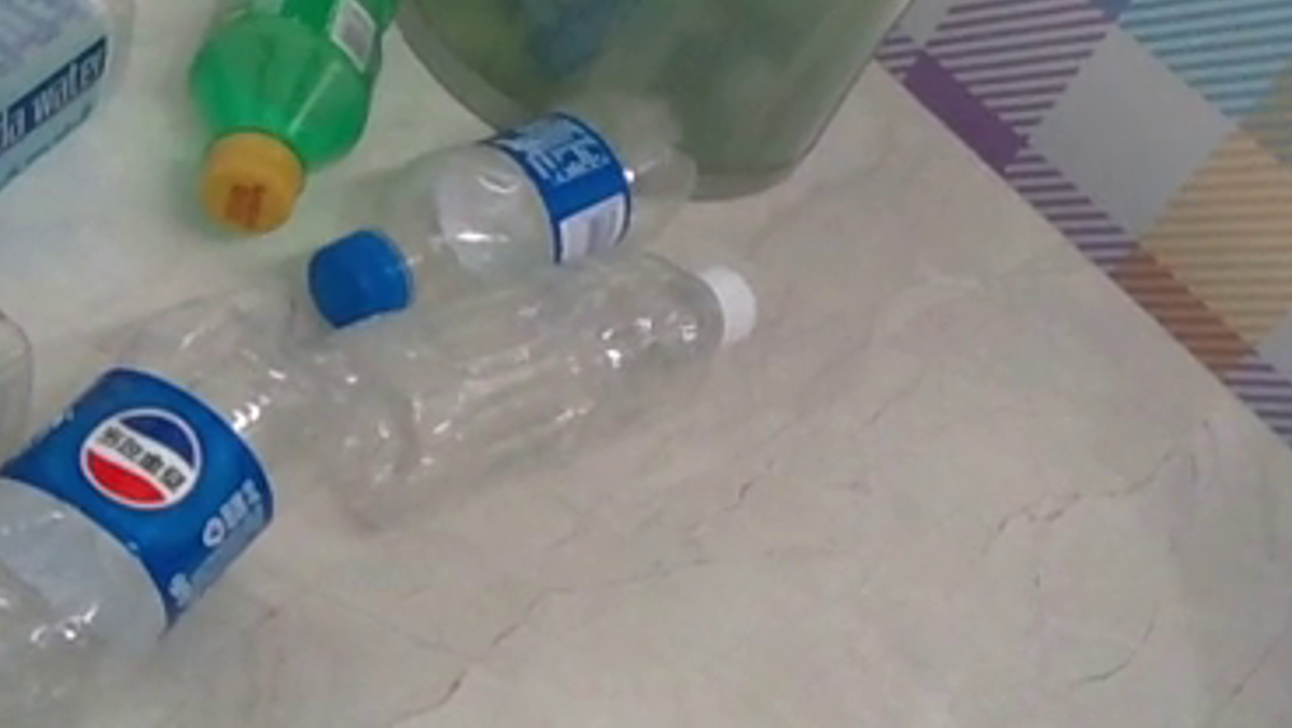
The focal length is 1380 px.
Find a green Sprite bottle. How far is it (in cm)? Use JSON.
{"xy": [285, 71], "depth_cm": 45.3}
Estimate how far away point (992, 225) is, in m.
0.700
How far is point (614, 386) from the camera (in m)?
0.429
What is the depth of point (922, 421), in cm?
56.0
